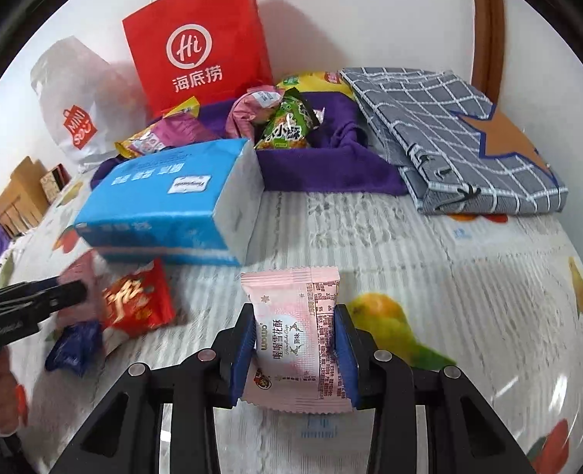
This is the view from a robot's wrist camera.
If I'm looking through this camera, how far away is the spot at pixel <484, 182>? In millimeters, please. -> 150 mm
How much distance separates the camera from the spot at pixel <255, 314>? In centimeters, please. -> 10.7 cm
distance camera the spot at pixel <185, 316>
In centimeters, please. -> 13.8 cm
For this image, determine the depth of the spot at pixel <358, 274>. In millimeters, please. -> 144 mm
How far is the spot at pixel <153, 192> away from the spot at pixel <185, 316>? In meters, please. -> 0.083 m
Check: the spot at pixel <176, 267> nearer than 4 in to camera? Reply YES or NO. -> NO
